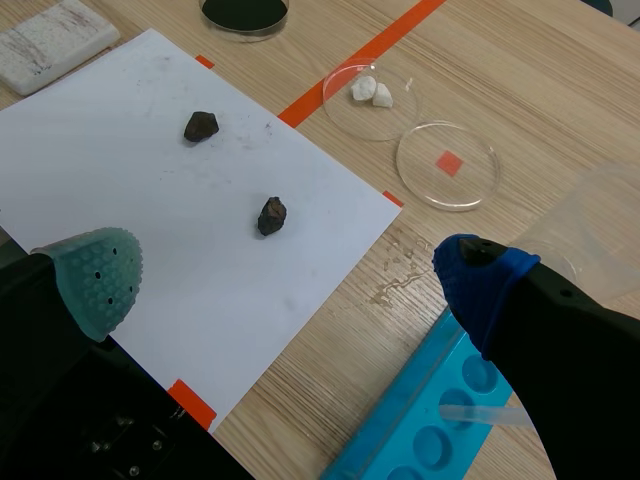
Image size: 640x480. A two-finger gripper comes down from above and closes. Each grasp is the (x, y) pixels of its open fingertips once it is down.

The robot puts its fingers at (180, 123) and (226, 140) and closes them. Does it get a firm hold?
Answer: Yes

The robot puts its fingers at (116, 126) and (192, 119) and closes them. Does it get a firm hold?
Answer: No

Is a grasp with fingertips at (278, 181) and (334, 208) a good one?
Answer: No

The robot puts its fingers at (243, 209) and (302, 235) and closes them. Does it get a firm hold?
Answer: Yes

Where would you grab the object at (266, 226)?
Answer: [[250, 210], [296, 231]]

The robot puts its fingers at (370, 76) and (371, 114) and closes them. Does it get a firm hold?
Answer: Yes

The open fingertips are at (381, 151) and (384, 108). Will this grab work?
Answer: No

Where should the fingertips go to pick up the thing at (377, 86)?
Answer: [[334, 106], [403, 90]]

